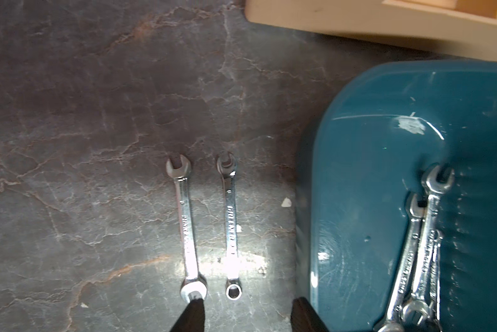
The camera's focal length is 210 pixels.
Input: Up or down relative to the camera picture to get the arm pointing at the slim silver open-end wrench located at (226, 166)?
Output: Up in the wrist-cam view.
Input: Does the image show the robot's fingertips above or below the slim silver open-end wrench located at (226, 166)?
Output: The robot's fingertips appear below the slim silver open-end wrench located at (226, 166) in the image.
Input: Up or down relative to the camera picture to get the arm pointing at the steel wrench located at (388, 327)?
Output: Down in the wrist-cam view.
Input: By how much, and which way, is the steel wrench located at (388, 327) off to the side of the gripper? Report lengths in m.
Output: 0.139 m to the right, approximately.
